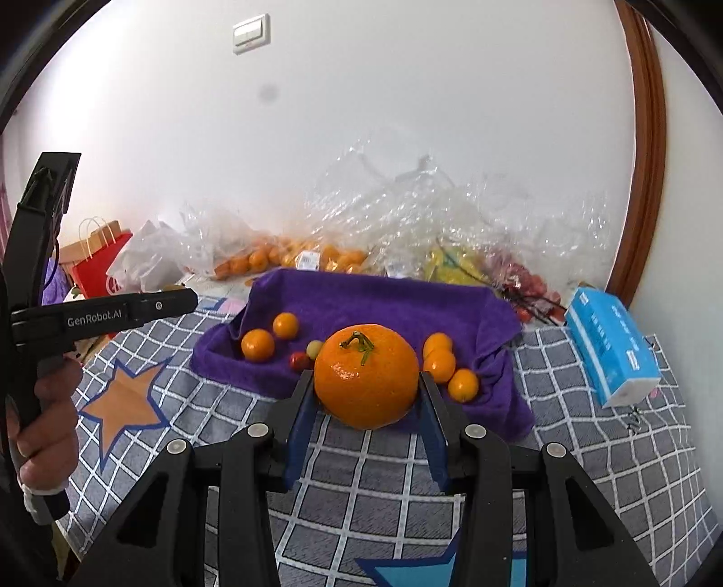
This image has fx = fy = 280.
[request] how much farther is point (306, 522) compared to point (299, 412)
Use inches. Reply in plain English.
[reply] That's about 3.2 in.
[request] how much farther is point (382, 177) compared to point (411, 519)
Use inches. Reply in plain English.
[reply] That's about 9.4 in.
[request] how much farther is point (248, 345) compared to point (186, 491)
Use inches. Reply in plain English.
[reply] That's about 10.1 in.
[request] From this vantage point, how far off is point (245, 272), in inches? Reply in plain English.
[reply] It's about 20.2 in away.
